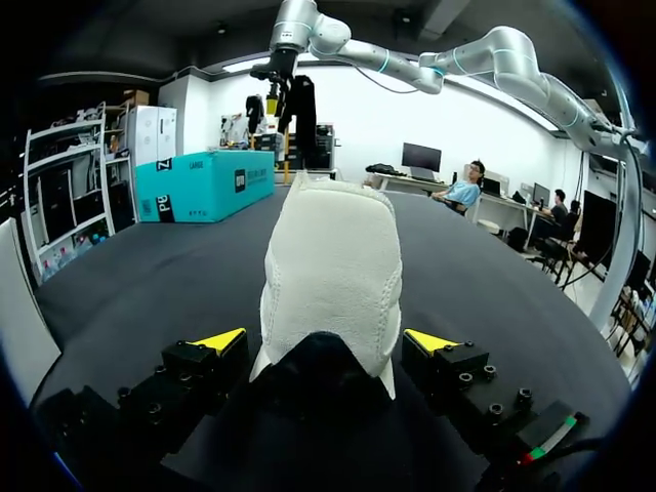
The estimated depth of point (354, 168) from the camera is 302 centimetres.
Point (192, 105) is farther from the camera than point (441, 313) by 218 centimetres.
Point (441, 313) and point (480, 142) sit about 384 centimetres from each other.
